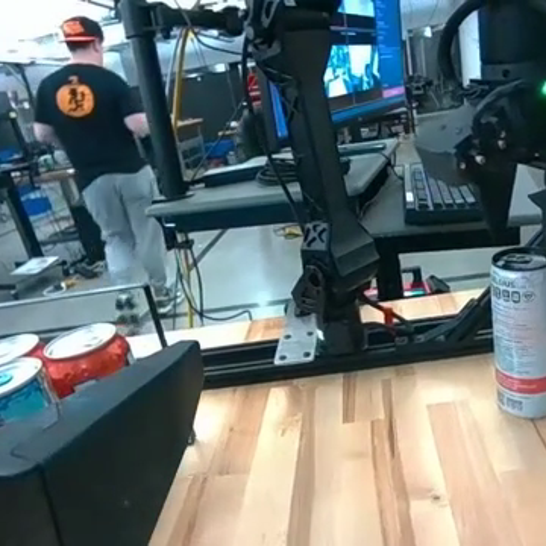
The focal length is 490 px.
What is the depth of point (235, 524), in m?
0.407
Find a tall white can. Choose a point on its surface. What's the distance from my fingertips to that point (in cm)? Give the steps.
Where the fingertips would meet: pixel (383, 363), depth: about 11.0 cm
Tall white can: pixel (524, 275), depth: about 41.2 cm
Ahead = object depth - fingertip depth = 41.2 - 11.0 = 30.2 cm
Right of the fingertips: about 14.6 cm
Down from the fingertips: about -2.1 cm
Total distance = sqrt(ahead^2 + right^2 + down^2) = sqrt(30.2^2 + 14.6^2 + (-2.1)^2) = 33.6 cm
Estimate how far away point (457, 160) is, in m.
0.334
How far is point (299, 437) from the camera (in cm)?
49.7
